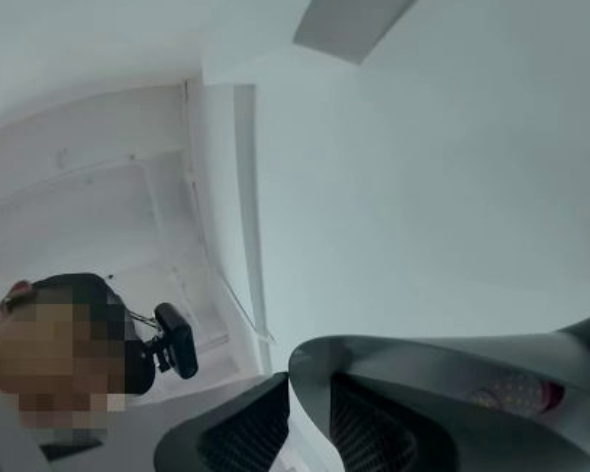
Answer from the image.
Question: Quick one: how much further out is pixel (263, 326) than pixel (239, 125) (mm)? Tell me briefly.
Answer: by 448 millimeters

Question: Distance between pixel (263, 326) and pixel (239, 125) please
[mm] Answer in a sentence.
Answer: It comes to 968 millimeters.

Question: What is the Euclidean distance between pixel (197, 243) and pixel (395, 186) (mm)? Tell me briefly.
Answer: Looks like 1775 millimeters.

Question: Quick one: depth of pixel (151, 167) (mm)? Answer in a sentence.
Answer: It's 1358 millimeters away.

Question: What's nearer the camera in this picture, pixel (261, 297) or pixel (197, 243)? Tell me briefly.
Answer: Pixel (261, 297), by the look of it.

